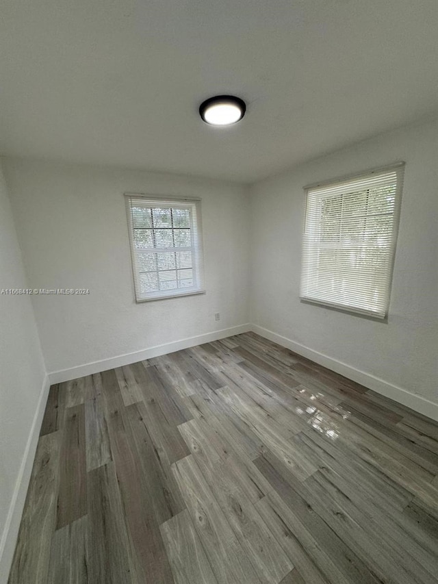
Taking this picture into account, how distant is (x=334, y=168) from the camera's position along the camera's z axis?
2260 millimetres

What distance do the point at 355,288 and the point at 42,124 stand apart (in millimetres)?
2940

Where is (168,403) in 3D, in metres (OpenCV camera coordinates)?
(-0.49, 1.08, 2.11)

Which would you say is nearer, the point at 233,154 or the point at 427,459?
the point at 427,459

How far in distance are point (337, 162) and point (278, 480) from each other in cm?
278

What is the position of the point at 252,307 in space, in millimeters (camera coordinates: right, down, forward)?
(576, 268, 3721)

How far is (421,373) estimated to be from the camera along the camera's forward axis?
1876 mm

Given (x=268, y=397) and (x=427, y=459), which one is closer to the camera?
(x=427, y=459)

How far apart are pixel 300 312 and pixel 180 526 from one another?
7.72 feet

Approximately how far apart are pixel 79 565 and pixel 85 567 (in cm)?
3

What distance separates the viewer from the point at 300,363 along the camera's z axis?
8.95 ft

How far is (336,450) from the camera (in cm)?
158

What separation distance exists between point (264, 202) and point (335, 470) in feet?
9.91

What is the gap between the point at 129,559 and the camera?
105cm

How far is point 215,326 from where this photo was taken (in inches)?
137

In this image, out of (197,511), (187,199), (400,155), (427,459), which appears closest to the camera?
(197,511)

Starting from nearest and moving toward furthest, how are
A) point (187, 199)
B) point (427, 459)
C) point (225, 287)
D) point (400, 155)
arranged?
point (427, 459) < point (400, 155) < point (187, 199) < point (225, 287)

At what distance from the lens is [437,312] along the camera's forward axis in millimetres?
1749

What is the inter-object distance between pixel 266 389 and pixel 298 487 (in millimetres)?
947

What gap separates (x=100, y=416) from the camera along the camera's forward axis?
199cm

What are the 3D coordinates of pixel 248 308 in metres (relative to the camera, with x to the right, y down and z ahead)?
(0.50, 0.28, 3.78)

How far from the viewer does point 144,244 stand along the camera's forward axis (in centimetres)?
275

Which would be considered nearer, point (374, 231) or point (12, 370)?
point (12, 370)
